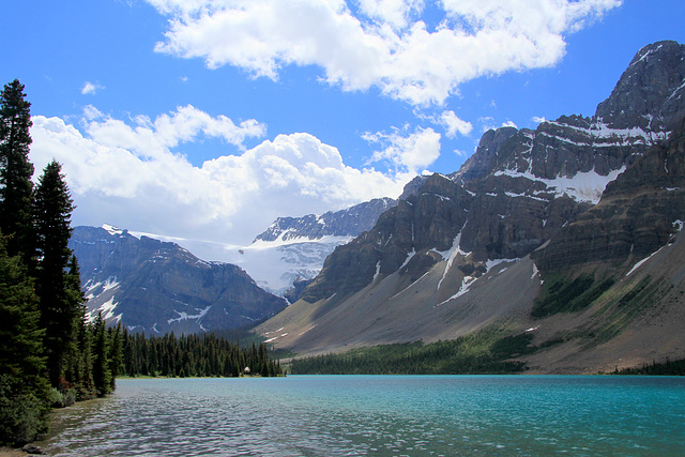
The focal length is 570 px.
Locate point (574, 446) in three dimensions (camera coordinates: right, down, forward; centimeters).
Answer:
(1684, 1586, 4156)

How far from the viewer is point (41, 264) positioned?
57.7 metres

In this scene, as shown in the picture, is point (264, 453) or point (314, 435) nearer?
point (264, 453)

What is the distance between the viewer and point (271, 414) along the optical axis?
214 ft

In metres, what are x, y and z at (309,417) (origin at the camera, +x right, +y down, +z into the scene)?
(-3.53, 20.46, 61.78)

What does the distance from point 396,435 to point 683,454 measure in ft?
67.5

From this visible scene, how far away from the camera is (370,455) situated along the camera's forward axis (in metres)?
37.2

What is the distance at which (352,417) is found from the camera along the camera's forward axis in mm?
62000

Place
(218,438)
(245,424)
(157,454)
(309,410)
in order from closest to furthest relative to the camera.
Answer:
1. (157,454)
2. (218,438)
3. (245,424)
4. (309,410)

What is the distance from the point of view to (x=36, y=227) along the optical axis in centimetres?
5778

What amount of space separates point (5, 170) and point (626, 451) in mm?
61181

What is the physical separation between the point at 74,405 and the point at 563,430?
59.3 m

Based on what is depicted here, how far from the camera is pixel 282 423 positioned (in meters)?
56.0

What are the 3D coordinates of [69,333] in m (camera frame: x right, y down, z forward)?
(-28.41, 10.90, 59.44)

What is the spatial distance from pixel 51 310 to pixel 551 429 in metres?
49.6

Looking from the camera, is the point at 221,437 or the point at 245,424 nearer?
the point at 221,437

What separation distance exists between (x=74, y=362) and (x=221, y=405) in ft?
67.3

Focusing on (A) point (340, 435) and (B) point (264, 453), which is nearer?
(B) point (264, 453)

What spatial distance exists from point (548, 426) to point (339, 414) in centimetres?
2326

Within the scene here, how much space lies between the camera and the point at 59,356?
60.8 metres

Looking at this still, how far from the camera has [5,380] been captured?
37.6 metres

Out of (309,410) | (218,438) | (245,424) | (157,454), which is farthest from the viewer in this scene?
(309,410)

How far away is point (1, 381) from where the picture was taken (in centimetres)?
3741
